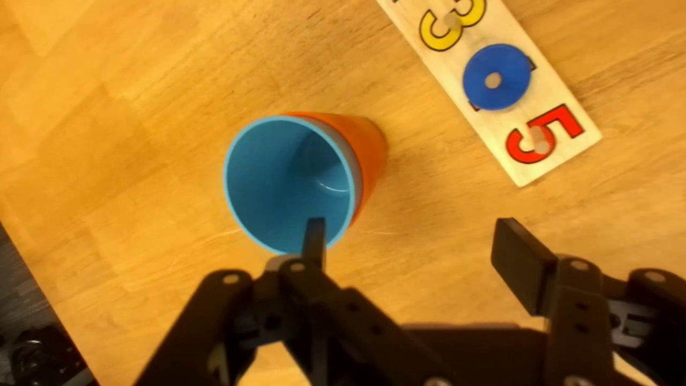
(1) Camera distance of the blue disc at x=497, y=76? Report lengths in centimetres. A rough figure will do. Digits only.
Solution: 23
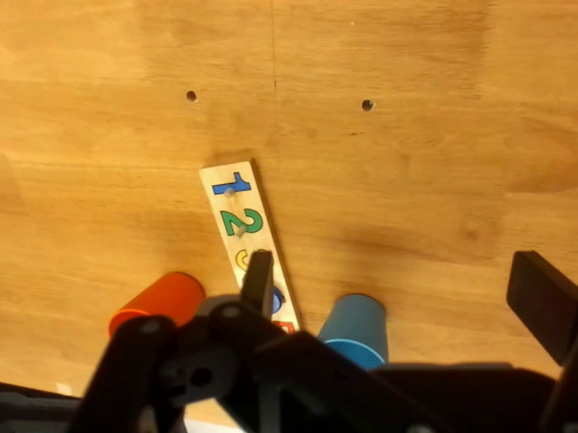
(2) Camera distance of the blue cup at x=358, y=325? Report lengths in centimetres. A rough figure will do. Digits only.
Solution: 40
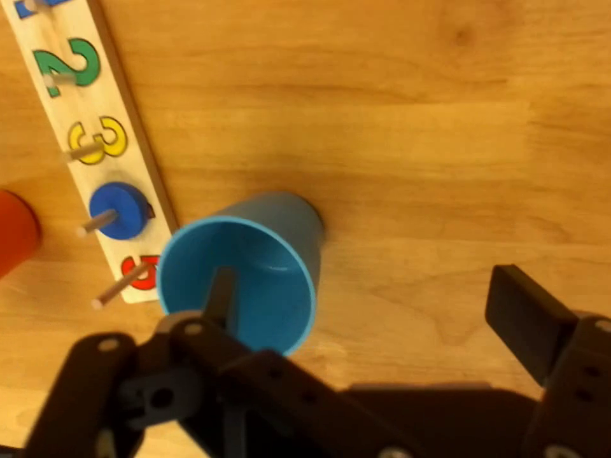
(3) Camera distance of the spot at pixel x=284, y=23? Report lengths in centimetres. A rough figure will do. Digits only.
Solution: 25
